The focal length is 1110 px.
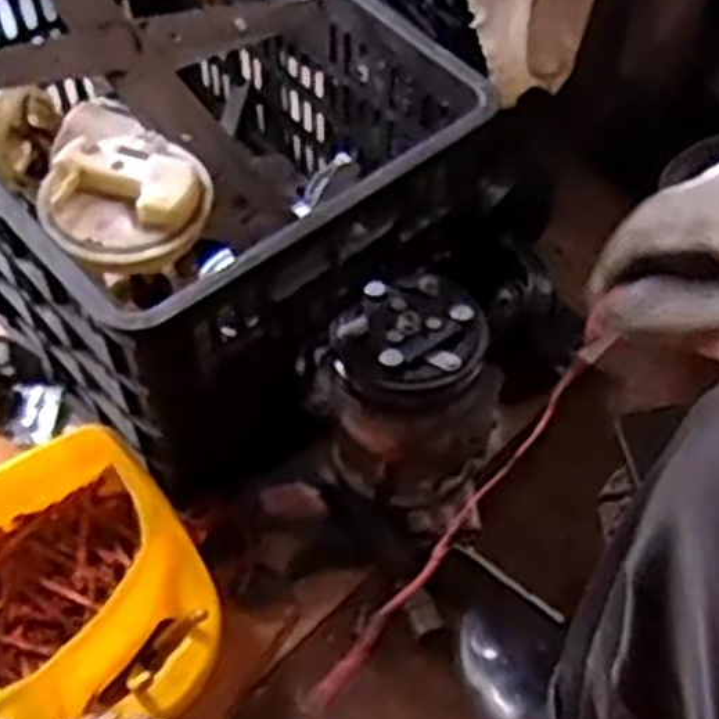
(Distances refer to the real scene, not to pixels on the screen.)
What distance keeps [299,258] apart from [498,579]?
31.9 centimetres

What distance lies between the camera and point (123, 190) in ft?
2.62

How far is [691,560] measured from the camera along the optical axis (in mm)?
420

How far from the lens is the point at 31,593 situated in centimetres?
86.3

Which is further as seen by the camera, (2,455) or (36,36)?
(2,455)

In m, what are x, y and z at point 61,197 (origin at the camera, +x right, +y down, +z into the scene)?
(-0.210, -0.115, 0.799)

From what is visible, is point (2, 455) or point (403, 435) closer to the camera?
point (403, 435)

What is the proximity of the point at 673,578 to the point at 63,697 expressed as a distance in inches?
18.55

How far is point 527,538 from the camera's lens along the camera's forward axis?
1.01m

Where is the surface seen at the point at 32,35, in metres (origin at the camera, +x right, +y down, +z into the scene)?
(-0.235, -0.234, 0.812)

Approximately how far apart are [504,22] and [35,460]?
0.50 metres

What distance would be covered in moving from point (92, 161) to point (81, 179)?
0.02 m

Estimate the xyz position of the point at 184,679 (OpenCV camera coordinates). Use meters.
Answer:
(-0.121, 0.224, 0.795)

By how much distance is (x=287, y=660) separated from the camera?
857 millimetres

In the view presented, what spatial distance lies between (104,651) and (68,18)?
0.46 m

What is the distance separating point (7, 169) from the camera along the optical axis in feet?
3.65

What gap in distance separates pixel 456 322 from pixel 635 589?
380 millimetres

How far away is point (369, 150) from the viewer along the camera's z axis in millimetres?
1016

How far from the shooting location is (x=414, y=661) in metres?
0.87

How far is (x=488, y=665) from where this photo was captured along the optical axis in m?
0.83
